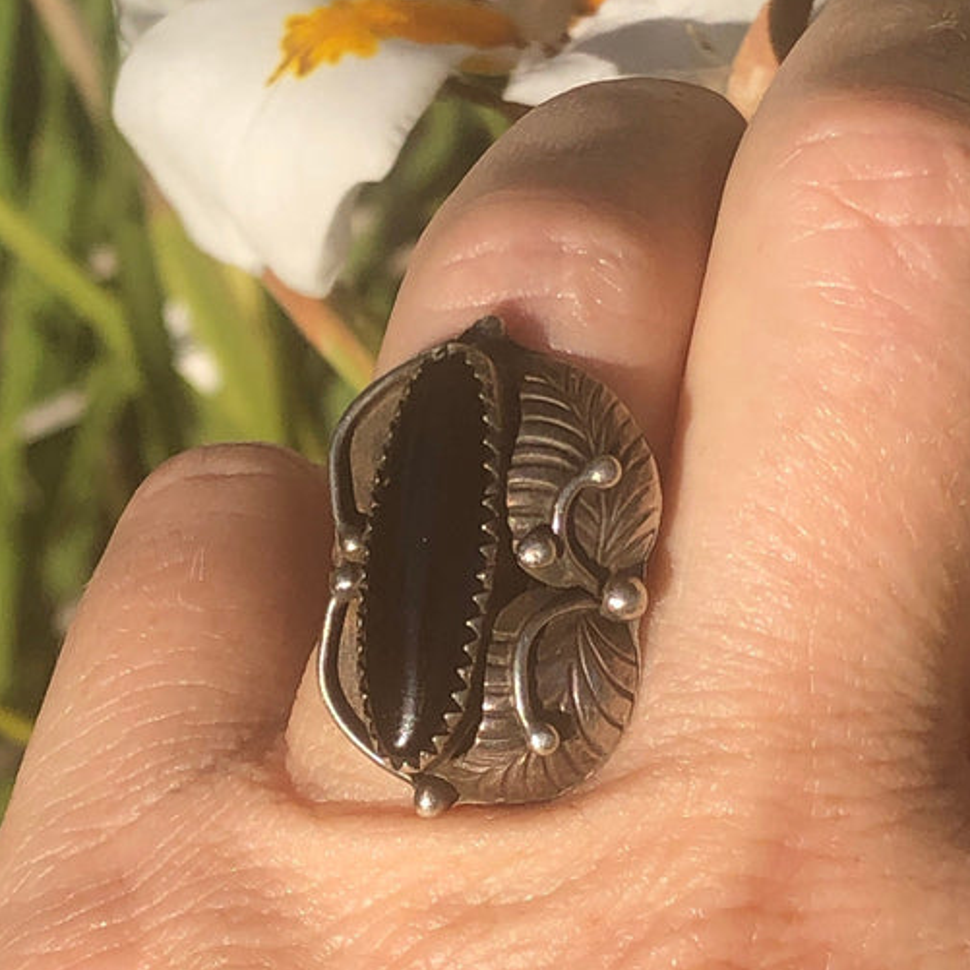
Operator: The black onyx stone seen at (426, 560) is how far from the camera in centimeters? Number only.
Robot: 12.6
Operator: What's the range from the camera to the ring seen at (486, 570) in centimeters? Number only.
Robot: 12.6
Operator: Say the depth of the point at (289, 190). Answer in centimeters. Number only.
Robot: 14.3
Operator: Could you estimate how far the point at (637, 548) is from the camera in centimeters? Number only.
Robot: 13.1
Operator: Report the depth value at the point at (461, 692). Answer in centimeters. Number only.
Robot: 12.6
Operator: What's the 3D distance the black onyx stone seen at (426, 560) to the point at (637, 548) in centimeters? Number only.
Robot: 1.4
